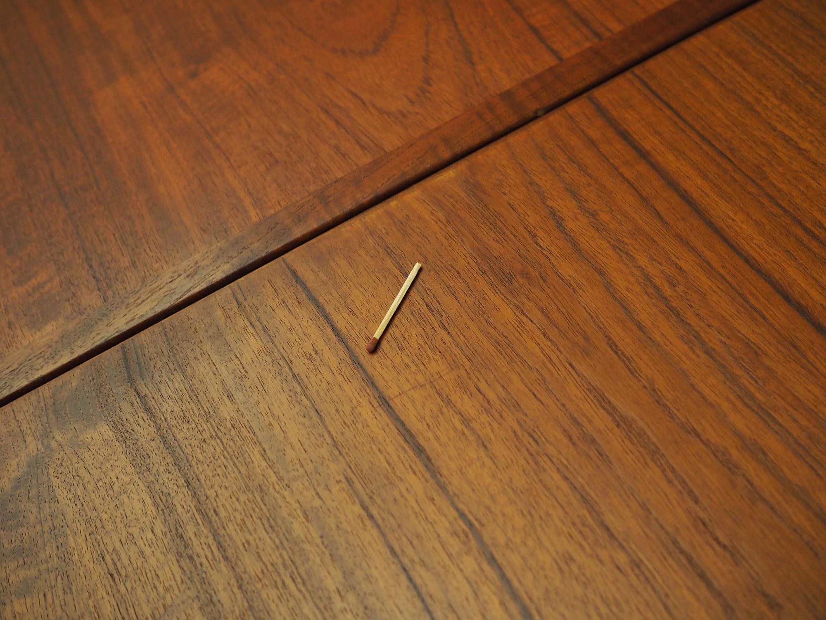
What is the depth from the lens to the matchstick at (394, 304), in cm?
33.3
